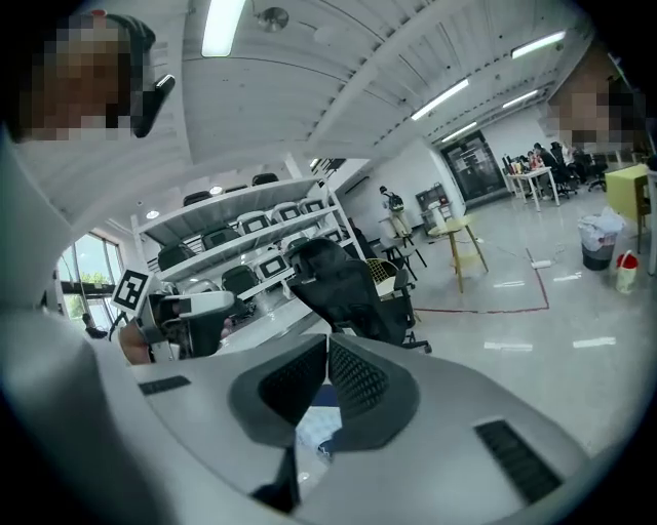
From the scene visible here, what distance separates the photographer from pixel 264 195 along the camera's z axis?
154.0 cm

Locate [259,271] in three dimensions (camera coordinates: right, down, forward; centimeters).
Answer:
(-66.4, 14.0, 138.6)

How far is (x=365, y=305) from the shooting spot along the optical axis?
767 mm

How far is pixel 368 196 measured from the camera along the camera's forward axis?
16.275ft

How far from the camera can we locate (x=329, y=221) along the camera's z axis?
2135 mm

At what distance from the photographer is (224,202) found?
1.250 meters

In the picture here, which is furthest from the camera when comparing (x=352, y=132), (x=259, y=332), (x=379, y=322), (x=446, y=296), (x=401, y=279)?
(x=352, y=132)

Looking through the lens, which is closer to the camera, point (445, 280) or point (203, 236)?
point (203, 236)

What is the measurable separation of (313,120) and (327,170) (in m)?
3.331

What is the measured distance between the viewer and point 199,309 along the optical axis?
6.43 inches

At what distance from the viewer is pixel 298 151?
2.276m

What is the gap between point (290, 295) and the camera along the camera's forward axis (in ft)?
7.116

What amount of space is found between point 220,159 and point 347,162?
375.2 centimetres

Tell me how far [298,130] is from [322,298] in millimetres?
2650

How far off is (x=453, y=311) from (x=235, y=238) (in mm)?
2208

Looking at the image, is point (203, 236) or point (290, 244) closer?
point (203, 236)

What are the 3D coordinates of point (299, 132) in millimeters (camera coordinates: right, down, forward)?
(-510, -2055, 2167)
